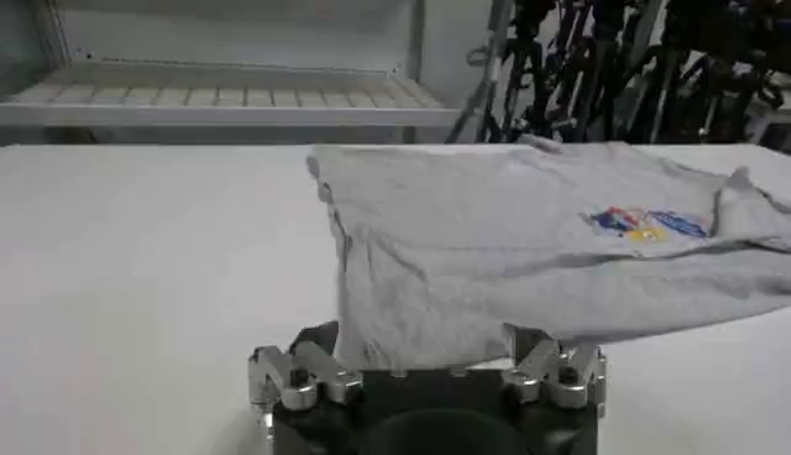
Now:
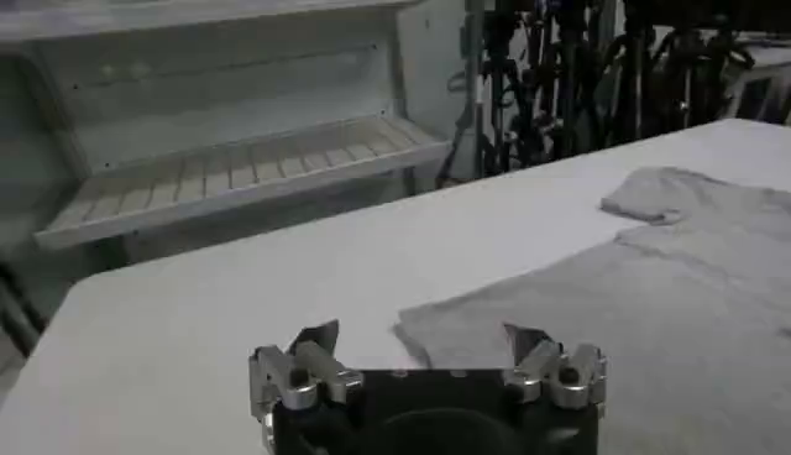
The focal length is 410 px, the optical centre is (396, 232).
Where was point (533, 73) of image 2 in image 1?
[558, 59]
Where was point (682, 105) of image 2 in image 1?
[701, 131]
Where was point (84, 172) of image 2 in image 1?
[61, 57]
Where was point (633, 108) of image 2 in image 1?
[651, 123]
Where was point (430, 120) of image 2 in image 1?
[442, 90]
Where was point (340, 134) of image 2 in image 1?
[345, 81]
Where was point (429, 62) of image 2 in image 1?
[454, 28]
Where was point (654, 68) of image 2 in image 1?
[680, 90]
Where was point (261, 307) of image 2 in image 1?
[200, 209]
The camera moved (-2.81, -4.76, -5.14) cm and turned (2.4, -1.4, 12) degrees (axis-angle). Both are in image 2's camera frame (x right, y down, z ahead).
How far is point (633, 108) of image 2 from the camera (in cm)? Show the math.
Same point in image 1: (651, 123)
Lens distortion: small
Without the rotation = (651, 123) rotated by (-2.4, 1.4, -12) degrees = (635, 88)
Disparity in y = 88 − 108 = -20 px
Pixels from centre = 88 − 232 = -144 px
Depth = (focal length × move down − pixels from centre × move ahead) / disparity = (410 × (-4.76) − (-144) × (-5.14)) / (-20) = (-1951.6 − 740.16) / (-20) = -2691.76 / (-20) = 134.6 cm
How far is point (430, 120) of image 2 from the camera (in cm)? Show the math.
Same point in image 1: (442, 90)
Lens distortion: small
Without the rotation = (442, 90) rotated by (-2.4, 1.4, -12) degrees = (423, 101)
Disparity in y = 101 − 120 = -19 px
Pixels from centre = 101 − 232 = -131 px
Depth = (focal length × move down − pixels from centre × move ahead) / disparity = (410 × (-4.76) − (-131) × (-5.14)) / (-19) = (-1951.6 − 673.34) / (-19) = -2624.94 / (-19) = 138.2 cm
